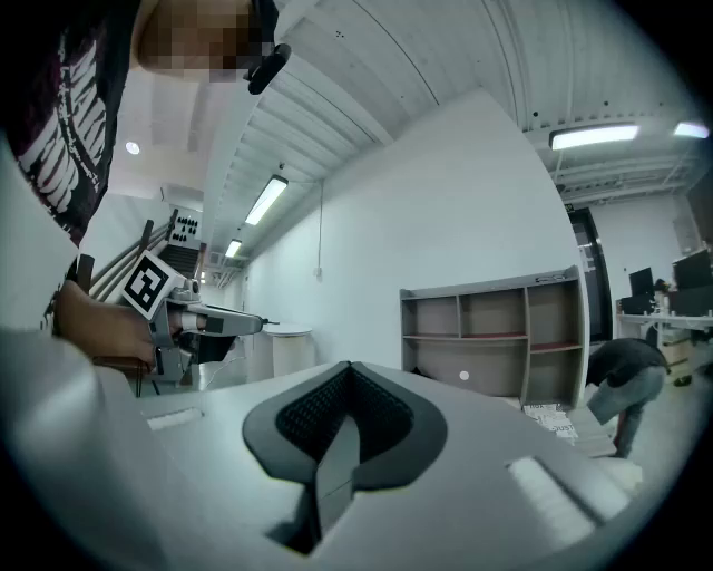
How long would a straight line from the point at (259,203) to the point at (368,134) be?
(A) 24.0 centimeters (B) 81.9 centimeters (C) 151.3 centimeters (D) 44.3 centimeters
(C)
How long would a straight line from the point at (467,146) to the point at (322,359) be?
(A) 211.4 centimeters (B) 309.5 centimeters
(A)
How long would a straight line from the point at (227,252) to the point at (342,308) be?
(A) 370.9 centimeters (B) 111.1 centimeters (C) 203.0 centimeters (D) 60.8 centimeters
(A)
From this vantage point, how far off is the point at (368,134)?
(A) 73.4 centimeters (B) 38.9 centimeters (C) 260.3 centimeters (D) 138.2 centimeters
(D)
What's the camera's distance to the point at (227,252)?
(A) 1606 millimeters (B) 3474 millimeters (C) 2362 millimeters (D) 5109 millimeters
(B)
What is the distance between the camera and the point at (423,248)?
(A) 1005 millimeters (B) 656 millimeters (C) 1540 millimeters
(A)
